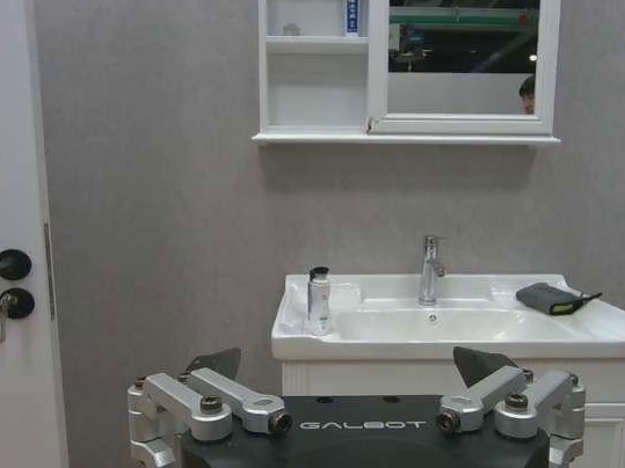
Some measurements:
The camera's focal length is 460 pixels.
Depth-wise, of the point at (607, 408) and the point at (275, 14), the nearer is the point at (607, 408).
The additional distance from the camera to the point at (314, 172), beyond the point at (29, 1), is 0.564 metres.
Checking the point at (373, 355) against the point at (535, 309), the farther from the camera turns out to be the point at (535, 309).
